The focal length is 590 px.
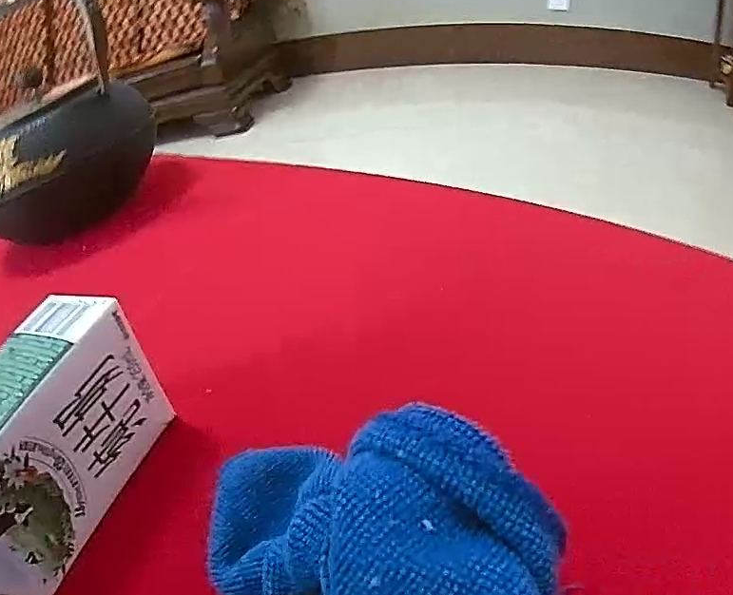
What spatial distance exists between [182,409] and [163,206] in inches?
8.16

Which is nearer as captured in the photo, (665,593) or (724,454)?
(665,593)

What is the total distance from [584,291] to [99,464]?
0.620ft

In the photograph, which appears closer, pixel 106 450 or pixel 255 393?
pixel 106 450

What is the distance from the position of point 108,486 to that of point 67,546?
0.98 inches

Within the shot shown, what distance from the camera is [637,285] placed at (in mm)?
223

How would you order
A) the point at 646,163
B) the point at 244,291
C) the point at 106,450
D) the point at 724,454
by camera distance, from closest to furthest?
the point at 724,454
the point at 106,450
the point at 244,291
the point at 646,163

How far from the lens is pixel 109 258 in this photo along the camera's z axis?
326mm

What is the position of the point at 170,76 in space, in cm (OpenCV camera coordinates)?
(-67.4, -80.2, 186.2)

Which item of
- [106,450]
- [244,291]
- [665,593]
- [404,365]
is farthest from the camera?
[244,291]

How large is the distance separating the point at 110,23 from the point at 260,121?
3.122 ft

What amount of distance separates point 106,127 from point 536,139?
1.486 meters

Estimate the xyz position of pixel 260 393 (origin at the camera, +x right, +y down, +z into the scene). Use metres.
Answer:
(-0.037, 0.033, 0.203)

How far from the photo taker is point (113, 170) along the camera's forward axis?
358 mm

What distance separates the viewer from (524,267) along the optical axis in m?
0.243

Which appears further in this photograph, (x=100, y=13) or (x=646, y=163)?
(x=646, y=163)

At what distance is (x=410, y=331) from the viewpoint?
8.58 inches

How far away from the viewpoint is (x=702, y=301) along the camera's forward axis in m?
0.210

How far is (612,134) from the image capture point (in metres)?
1.638

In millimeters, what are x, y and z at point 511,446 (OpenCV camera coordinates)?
(43, 43, 164)

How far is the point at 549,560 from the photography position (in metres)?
0.091

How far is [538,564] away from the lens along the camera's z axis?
9.0cm
